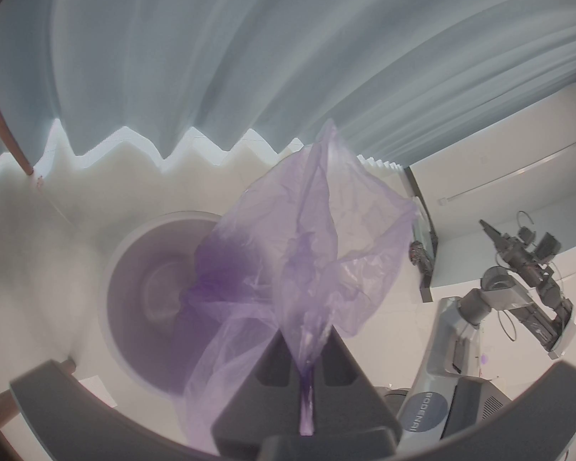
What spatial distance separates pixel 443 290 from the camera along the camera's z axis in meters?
1.08

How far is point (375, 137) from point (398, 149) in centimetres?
45.4

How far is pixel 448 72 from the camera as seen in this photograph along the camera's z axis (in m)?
0.39

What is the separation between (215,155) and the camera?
52.4 centimetres

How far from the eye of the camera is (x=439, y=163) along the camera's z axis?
1.64m

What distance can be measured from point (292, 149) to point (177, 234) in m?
0.66

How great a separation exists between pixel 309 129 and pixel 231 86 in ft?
1.35

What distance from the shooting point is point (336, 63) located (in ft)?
1.14

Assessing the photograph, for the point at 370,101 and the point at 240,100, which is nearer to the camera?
the point at 240,100

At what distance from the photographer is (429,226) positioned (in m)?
1.80

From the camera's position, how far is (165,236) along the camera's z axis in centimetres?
22.0

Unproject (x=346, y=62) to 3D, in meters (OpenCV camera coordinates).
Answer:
(0.136, -0.412, 0.336)

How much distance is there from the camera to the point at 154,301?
338 mm

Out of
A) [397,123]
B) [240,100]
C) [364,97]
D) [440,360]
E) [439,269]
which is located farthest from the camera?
[439,269]

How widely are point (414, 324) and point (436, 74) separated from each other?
1.43 metres

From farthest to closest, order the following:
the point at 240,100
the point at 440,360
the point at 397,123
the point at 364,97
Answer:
the point at 397,123, the point at 364,97, the point at 240,100, the point at 440,360

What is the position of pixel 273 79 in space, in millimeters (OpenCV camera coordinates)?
(-35, -299, 301)

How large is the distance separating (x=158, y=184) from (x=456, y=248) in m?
2.33

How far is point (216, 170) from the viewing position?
0.52 metres

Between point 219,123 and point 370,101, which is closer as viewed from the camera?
point 219,123

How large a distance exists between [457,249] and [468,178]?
2.734 ft

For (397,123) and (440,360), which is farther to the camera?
(397,123)

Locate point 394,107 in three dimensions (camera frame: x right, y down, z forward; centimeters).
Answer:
(43.6, -50.9, 59.8)
